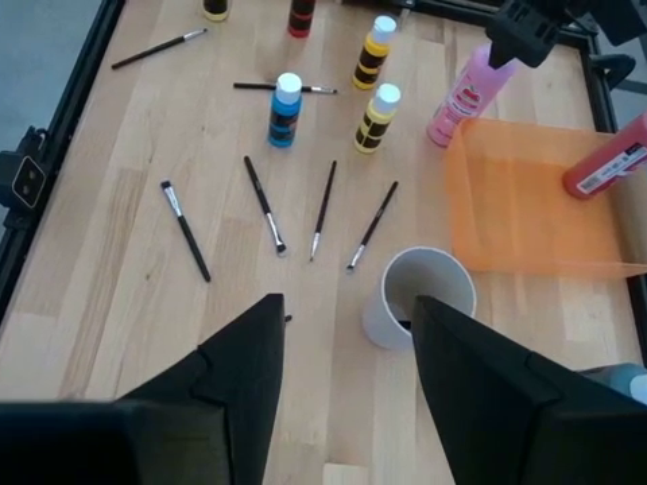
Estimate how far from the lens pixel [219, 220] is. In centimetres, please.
50 centimetres

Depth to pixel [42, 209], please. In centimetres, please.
47 centimetres

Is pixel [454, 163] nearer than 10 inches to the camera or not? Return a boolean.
false

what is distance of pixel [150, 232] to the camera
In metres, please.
0.48 metres

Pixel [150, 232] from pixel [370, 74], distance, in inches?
14 inches

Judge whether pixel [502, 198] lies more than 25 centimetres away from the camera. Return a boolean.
true

